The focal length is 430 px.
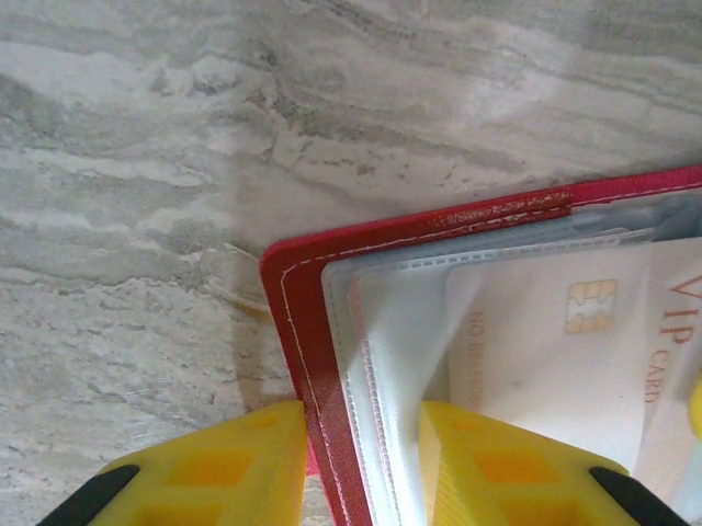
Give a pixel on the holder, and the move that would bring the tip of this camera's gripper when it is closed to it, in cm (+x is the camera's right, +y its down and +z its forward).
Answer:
(287, 297), offset (-1.4, -2.9, -1.2)

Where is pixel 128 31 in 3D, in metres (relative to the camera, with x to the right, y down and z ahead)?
(-0.032, -0.033, 0.061)

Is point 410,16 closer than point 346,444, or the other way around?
point 410,16

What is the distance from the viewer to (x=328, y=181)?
74 mm

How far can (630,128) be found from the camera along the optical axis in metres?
0.076

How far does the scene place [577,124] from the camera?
0.244ft

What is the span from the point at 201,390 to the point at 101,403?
0.83 inches

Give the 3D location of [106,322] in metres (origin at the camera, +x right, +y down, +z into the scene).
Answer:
(-0.048, 0.011, 0.082)

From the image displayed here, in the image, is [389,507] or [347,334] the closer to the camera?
[347,334]

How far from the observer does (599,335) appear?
0.275ft

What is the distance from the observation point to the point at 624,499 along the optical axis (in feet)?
0.180

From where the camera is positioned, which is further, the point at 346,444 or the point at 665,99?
the point at 346,444

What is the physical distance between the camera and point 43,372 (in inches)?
3.35

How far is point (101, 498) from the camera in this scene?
56 mm

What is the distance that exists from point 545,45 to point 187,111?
0.058m

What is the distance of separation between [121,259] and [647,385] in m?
0.107

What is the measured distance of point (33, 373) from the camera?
8.5 cm

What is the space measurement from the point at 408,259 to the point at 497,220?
18 millimetres
